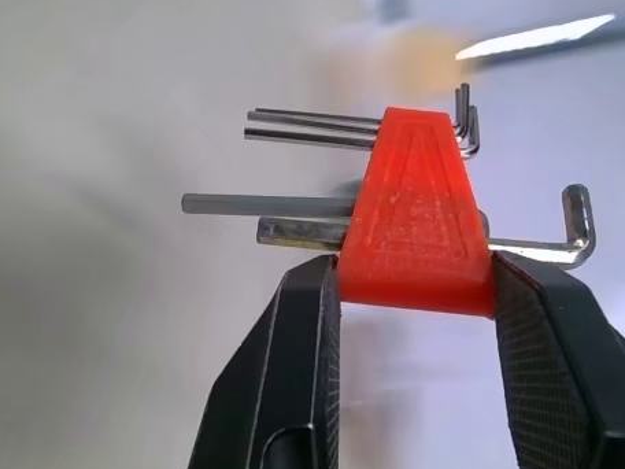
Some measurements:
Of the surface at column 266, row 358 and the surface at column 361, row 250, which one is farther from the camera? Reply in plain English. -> Of the surface at column 361, row 250 and the surface at column 266, row 358, the more remote from the camera is the surface at column 361, row 250.
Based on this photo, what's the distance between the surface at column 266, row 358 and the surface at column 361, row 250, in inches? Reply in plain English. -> Measured in 3D, the distance from the surface at column 266, row 358 to the surface at column 361, row 250 is 1.3 in.
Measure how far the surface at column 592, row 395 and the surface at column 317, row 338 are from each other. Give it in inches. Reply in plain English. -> A string stretched from the surface at column 592, row 395 to the surface at column 317, row 338 would measure 1.3 in.
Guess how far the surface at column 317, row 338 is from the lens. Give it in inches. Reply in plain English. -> The distance from the camera to the surface at column 317, row 338 is 2.8 in.
